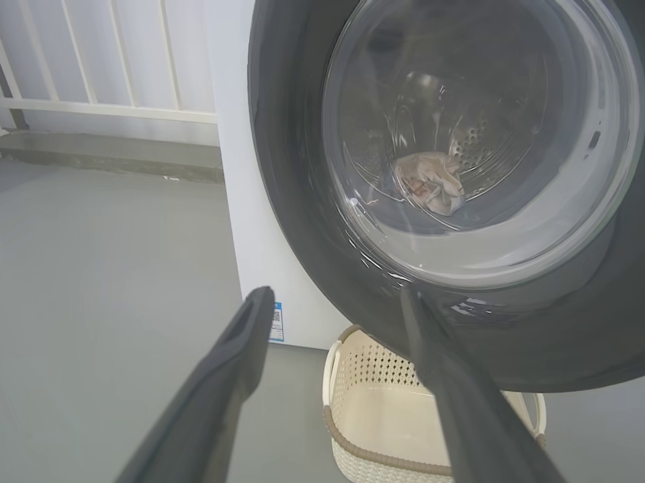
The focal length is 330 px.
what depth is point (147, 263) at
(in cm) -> 85.0 cm.
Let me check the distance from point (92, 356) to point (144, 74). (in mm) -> 1060 mm.
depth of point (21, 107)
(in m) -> 1.360 m.
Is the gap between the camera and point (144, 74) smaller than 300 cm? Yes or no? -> Yes.
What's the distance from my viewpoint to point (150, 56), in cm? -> 120.2 cm.
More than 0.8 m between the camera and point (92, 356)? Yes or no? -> No.
